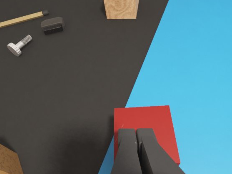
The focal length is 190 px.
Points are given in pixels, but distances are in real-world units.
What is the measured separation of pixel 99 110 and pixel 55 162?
0.205 feet

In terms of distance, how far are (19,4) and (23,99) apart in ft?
0.776

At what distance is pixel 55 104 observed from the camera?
205 mm

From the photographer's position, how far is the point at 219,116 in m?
0.174

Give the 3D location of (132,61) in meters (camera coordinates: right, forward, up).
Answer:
(0.020, 0.232, 0.032)

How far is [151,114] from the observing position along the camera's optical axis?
0.137m

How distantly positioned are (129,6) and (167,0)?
79 millimetres

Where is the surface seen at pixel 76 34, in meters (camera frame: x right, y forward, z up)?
(-0.059, 0.279, 0.080)

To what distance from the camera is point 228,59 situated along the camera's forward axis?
21.3cm

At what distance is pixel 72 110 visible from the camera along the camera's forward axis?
0.198m

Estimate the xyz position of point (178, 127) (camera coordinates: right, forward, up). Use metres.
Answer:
(0.058, 0.171, -0.038)

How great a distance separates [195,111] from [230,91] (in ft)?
0.149

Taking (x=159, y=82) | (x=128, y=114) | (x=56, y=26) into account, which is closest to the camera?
(x=128, y=114)

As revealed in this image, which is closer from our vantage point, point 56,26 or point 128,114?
point 128,114

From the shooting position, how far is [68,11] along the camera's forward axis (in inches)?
12.63

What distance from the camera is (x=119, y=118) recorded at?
13.7cm

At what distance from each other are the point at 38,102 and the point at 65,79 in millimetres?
41

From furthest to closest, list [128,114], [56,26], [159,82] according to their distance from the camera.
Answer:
[56,26]
[159,82]
[128,114]

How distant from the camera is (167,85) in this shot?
0.202 metres

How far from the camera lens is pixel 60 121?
19.2cm

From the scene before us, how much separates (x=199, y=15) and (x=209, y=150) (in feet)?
0.651
